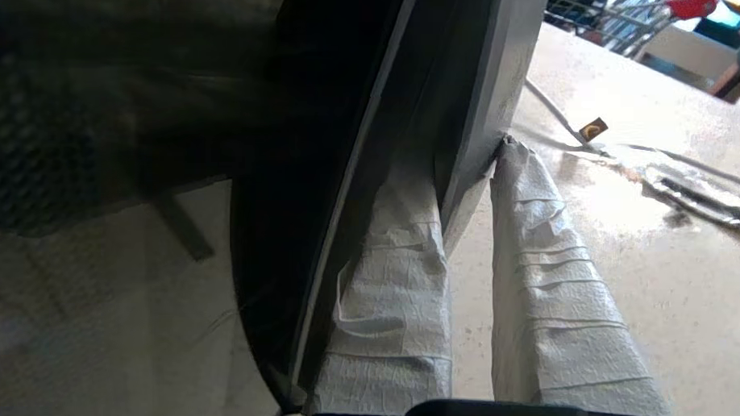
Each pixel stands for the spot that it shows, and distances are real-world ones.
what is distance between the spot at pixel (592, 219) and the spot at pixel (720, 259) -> approx 4.9in
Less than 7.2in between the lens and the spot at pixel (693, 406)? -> Nope.
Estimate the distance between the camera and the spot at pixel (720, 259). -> It's roughly 16.7in from the lens.
